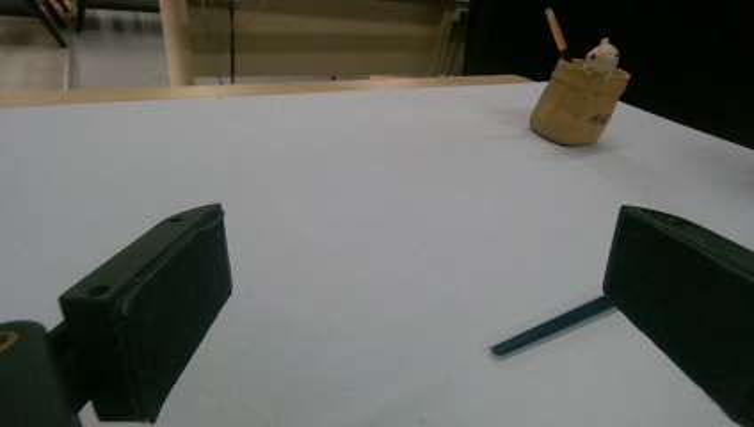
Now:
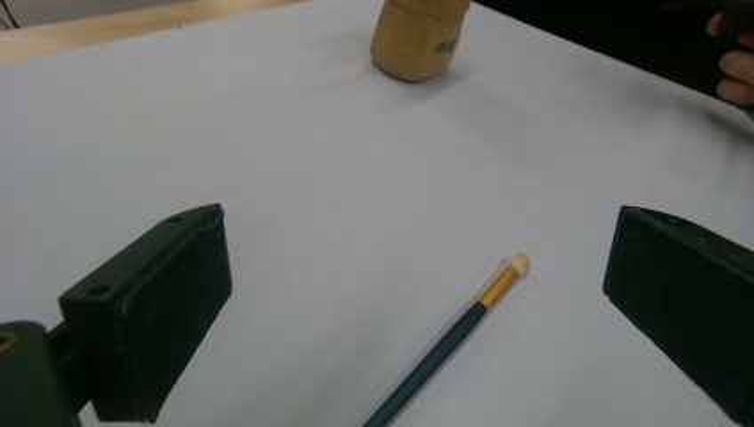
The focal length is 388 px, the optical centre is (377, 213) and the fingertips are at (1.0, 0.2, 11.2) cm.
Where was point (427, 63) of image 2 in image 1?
[582, 130]
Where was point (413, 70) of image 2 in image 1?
[568, 134]
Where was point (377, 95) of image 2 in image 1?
[529, 151]
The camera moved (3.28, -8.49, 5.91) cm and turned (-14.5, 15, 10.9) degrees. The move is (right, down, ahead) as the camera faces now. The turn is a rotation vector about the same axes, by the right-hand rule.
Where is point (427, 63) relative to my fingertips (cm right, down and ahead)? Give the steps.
Match in image 1: (582, 130)
Lens distortion: small
Without the rotation = (582, 130) rotated by (14.5, -15, -10.9) degrees = (451, 3)
Parallax in y = 3 − 63 = -60 px
Pixels from centre = 3 − 213 = -210 px
Depth = (focal length × move down − pixels from centre × move ahead) / parallax = (388 × (-8.49) − (-210) × 5.91) / (-60) = (-3294.12 − (-1241.1)) / (-60) = -2053.02 / (-60) = 34.2 cm
Right of the camera ≈ 4.5 cm
Down from the camera ≈ -13.4 cm
Offset = (right, down, depth) − fingertips = (4.5, -13.4, 34.2) − (1.0, 0.2, 11.2) = (3.5, -13.6, 23.0) cm
Between the fingers? no
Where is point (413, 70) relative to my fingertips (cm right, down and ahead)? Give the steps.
Match in image 1: (568, 134)
Lens distortion: small
Without the rotation = (568, 134) rotated by (14.5, -15, -10.9) degrees = (439, 9)
Parallax in y = 9 − 70 = -61 px
Pixels from centre = 9 − 213 = -204 px
Depth = (focal length × move down − pixels from centre × move ahead) / parallax = (388 × (-8.49) − (-204) × 5.91) / (-61) = (-3294.12 − (-1205.64)) / (-61) = -2088.48 / (-61) = 34.2 cm
Right of the camera = (x − centre x) × depth / focal length = (413 − 377) × 34.2 / 388 = 3.2 cm
Down from the camera = (y − centre y) × depth / focal length = (70 − 213) × 34.2 / 388 = -12.6 cm
Offset = (right, down, depth) − fingertips = (3.2, -12.6, 34.2) − (1.0, 0.2, 11.2) = (2.2, -12.8, 23.0) cm
Between the fingers? no
